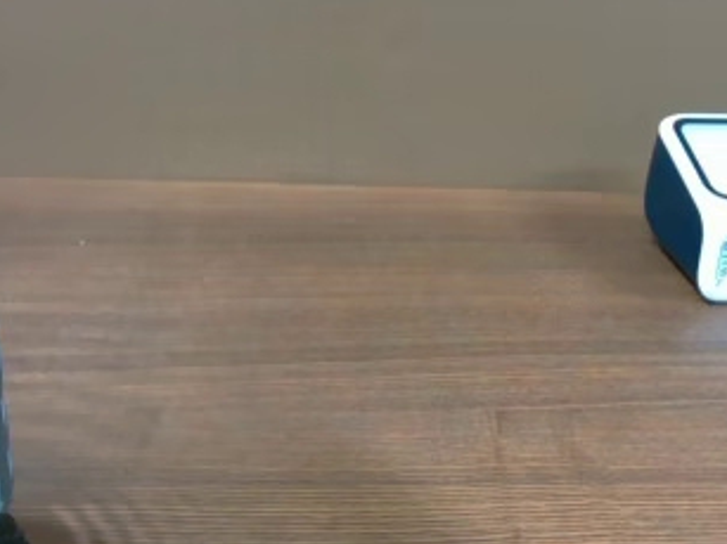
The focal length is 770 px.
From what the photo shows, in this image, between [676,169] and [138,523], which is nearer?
[138,523]

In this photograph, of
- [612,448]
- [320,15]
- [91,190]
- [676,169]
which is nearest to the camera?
[612,448]

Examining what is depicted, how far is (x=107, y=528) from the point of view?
0.32 metres

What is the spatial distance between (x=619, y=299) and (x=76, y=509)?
33.2 cm

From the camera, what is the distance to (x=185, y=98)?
23.58 inches

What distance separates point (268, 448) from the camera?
361 mm

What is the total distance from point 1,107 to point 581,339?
1.512ft

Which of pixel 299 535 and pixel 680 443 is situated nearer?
pixel 299 535

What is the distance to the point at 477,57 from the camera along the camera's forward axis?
0.58 m

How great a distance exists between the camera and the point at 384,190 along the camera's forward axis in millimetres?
620

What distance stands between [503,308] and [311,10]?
0.862 feet

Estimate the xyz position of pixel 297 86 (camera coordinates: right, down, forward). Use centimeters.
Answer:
(-4.9, -14.1, 59.3)

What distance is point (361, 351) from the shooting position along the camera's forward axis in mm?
430

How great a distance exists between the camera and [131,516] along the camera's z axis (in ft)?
1.07

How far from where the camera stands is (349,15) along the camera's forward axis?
1.855ft

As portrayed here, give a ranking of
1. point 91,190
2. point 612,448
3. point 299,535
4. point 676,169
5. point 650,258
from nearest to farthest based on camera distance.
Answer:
point 299,535
point 612,448
point 676,169
point 650,258
point 91,190

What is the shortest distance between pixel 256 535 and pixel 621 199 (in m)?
0.43

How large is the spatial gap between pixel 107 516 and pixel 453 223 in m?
0.33

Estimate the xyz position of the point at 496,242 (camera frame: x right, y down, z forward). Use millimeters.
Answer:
(96, -21, 545)

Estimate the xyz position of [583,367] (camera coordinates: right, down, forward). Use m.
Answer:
(0.123, 0.053, 0.418)

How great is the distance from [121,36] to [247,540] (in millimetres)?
403

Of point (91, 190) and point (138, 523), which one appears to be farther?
point (91, 190)

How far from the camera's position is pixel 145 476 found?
34.6 cm
